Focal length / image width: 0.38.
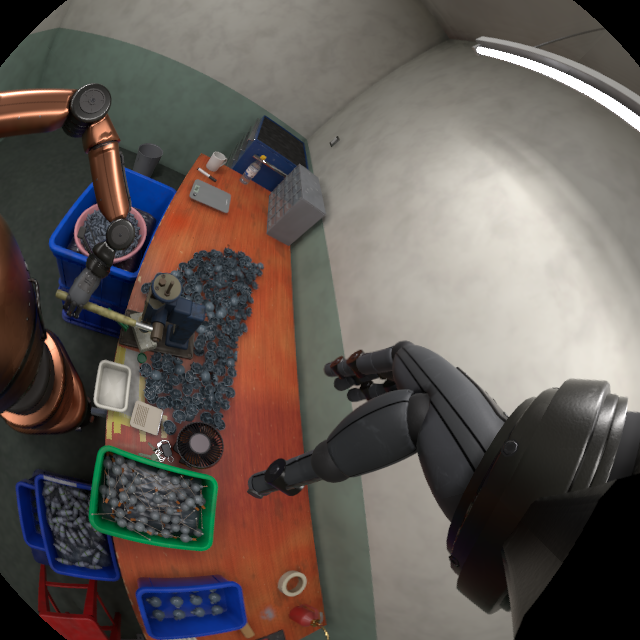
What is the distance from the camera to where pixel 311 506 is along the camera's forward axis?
2.506 feet

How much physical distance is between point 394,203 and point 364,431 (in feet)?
3.315

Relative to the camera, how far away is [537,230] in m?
0.469

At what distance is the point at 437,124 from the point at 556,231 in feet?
2.584

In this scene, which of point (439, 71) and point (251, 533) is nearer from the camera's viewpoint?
point (251, 533)

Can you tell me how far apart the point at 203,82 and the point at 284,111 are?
2.513ft

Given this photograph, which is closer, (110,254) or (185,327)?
(110,254)

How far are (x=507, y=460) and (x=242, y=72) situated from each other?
237.2 cm

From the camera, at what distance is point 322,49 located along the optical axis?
1.060 m

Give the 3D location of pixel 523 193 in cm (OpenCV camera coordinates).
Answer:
(63.4, -39.4, 50.7)

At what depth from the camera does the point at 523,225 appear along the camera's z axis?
504 millimetres

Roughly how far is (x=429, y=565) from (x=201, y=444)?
73.9cm

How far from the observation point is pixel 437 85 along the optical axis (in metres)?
0.850

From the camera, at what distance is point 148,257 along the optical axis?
27.91 inches

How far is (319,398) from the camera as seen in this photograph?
0.905m

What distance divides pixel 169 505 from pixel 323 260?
1093 millimetres

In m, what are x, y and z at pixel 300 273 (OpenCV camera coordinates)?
(-0.099, -0.236, 1.229)

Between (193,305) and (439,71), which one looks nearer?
(193,305)

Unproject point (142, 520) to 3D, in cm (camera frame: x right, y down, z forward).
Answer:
(-41.7, 47.1, 32.9)

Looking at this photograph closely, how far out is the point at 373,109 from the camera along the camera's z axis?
122.6 cm

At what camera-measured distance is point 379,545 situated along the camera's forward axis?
0.531 meters

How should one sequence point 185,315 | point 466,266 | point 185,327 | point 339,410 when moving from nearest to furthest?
point 185,315 < point 185,327 < point 466,266 < point 339,410

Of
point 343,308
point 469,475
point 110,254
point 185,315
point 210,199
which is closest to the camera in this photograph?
point 469,475
